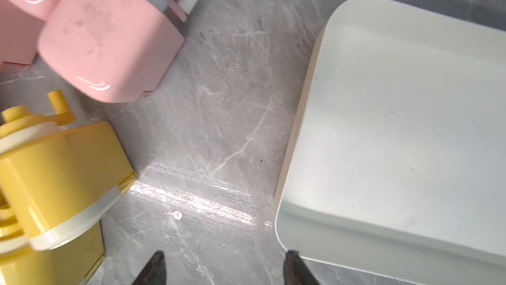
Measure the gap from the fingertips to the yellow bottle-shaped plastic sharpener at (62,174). approx. 12.0 centimetres
